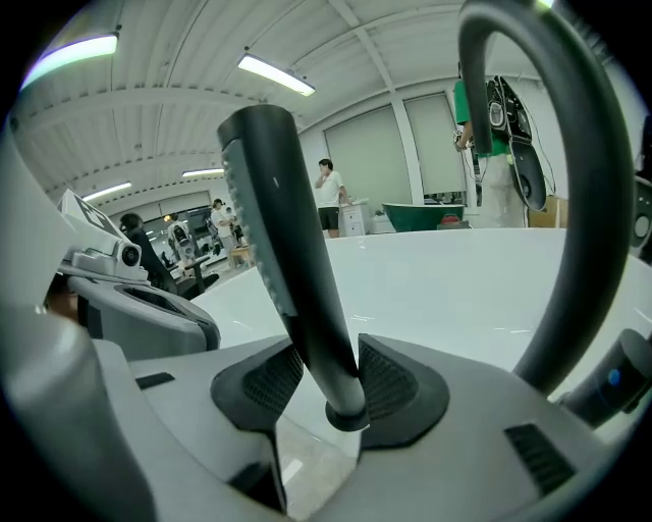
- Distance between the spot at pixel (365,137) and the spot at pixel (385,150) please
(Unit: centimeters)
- 51.1cm.
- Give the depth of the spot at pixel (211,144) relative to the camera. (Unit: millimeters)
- 2500mm.
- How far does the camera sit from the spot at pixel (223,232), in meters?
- 3.191m.
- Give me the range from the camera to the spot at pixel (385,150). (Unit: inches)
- 98.7in.
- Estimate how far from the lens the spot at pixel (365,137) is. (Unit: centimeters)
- 257.3cm.
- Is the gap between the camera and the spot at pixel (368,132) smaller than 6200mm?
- Yes.
